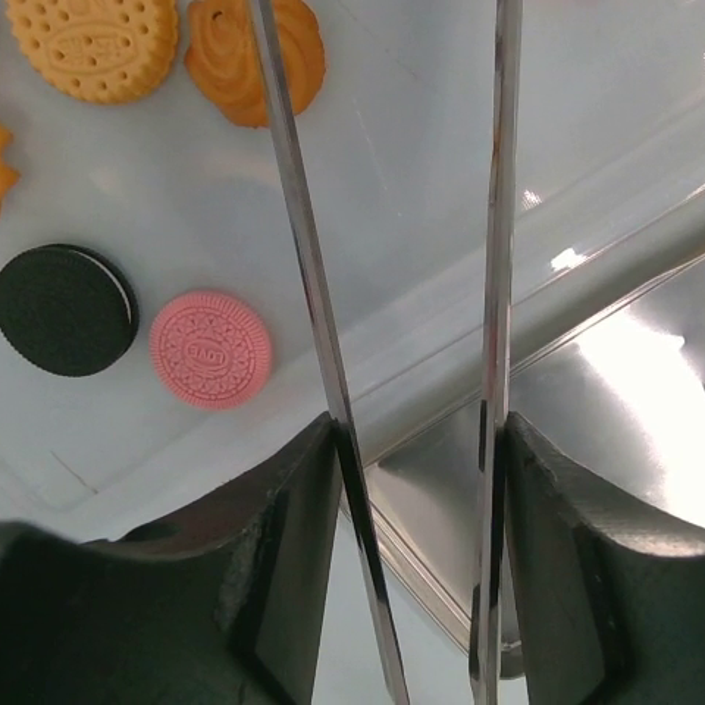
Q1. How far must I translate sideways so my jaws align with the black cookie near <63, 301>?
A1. left: 4.8 in

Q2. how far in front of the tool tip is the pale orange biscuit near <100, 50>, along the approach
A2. 3.7 in

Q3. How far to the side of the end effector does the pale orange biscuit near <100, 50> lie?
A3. left: 3.7 in

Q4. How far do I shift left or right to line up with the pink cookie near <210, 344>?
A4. left: 2.9 in

